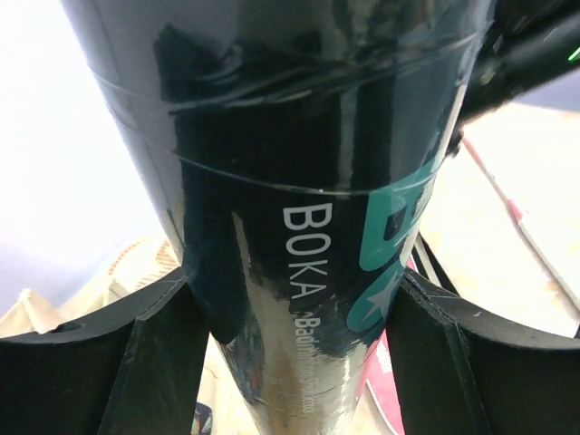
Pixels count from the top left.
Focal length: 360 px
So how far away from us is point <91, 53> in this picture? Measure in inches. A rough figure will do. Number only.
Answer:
2
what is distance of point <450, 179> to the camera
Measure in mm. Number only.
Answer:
622
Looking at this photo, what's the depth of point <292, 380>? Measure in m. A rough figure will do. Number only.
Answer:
0.11
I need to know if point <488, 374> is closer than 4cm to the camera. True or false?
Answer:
false
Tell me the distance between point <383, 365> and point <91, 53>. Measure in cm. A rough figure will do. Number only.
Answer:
46
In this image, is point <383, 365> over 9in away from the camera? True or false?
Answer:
true
